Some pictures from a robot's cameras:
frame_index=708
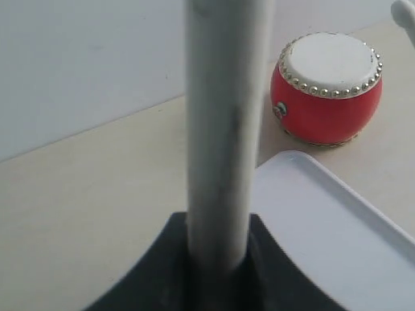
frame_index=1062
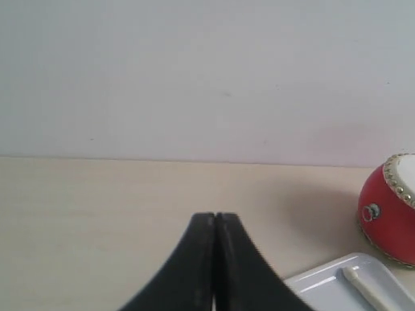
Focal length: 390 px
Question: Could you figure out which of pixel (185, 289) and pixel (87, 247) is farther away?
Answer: Pixel (87, 247)

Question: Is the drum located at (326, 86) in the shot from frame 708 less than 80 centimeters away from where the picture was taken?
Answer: Yes

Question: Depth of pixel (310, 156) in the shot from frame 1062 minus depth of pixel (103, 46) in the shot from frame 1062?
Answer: ~18.0 centimeters

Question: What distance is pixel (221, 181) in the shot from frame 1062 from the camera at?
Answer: ~62.8 centimeters

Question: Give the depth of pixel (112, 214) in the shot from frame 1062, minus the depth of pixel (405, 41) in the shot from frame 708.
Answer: -14.1 centimeters

